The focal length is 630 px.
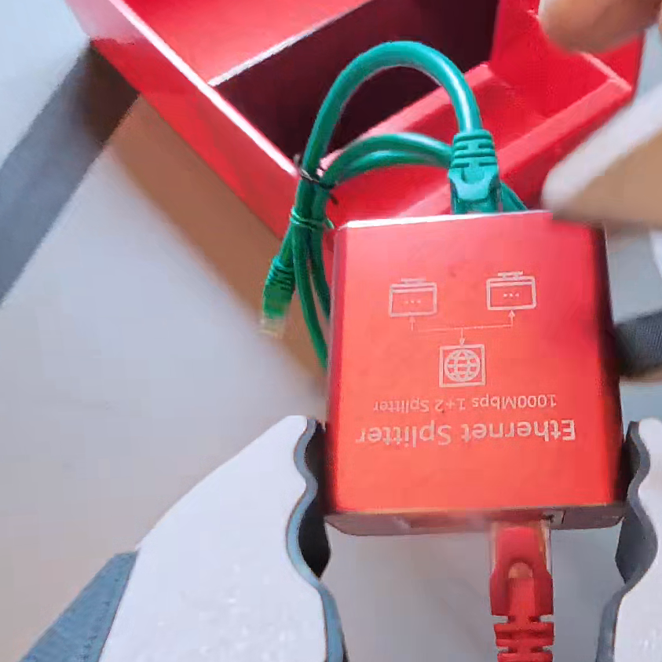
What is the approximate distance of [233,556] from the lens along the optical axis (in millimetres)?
90

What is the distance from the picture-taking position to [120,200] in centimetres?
42.0

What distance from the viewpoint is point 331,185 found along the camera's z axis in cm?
21.3

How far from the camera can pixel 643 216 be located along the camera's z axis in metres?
0.098

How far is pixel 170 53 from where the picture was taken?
1.037 feet

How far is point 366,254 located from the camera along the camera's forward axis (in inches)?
5.54

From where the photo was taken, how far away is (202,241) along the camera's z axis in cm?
39.9
